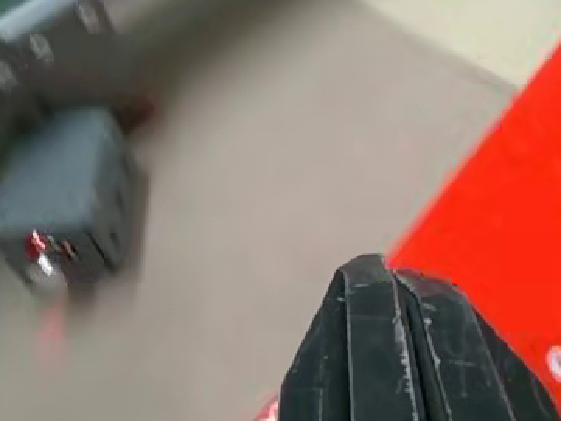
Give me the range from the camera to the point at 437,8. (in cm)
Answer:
31.8
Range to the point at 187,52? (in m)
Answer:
0.325
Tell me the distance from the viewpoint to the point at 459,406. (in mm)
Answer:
61
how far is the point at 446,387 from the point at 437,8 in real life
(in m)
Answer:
0.290
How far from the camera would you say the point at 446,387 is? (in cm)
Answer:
6.3
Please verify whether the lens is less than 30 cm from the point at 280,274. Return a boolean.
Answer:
true
